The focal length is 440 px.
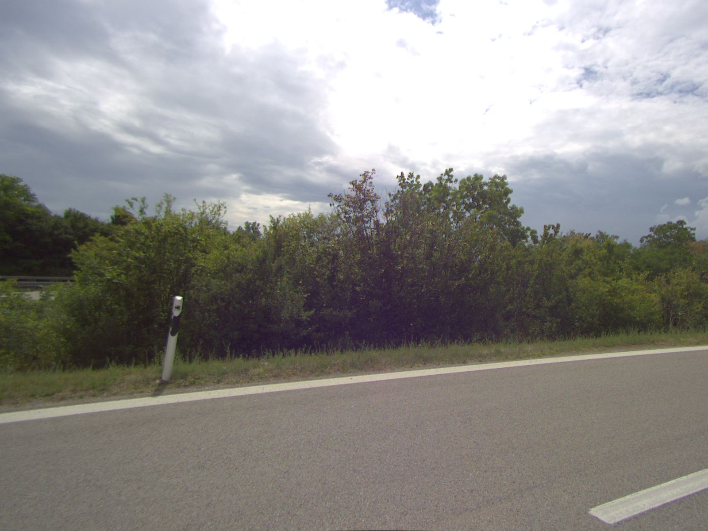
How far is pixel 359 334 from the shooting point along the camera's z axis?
12823mm

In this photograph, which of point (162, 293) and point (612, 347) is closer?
point (612, 347)

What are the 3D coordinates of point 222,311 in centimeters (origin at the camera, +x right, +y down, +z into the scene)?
(-332, 112, 1137)

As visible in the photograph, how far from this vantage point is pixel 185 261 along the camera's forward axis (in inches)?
461

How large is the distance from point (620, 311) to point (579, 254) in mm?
6385

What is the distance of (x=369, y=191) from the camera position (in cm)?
1294

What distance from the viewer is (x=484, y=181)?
21.8m

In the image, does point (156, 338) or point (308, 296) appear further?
point (308, 296)

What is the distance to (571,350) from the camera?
797cm

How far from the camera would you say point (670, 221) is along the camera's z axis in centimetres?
6419

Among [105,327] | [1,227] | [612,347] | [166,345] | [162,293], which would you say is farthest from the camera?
[1,227]

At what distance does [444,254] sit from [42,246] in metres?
57.2

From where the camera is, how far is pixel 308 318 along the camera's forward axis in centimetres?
1220

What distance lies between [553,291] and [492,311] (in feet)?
10.1

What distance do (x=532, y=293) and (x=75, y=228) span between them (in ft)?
192

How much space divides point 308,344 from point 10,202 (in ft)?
184

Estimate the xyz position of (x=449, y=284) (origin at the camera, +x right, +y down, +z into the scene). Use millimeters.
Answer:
(2840, 549, 12702)

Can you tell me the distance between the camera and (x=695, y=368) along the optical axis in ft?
21.5

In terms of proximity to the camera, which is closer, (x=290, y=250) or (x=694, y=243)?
(x=290, y=250)

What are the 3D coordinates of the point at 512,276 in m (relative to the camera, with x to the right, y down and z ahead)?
(6.00, 0.41, 16.09)

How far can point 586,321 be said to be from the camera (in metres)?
15.7

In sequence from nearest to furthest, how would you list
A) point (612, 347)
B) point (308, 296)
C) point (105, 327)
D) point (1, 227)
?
point (612, 347) → point (105, 327) → point (308, 296) → point (1, 227)

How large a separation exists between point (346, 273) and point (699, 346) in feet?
27.0
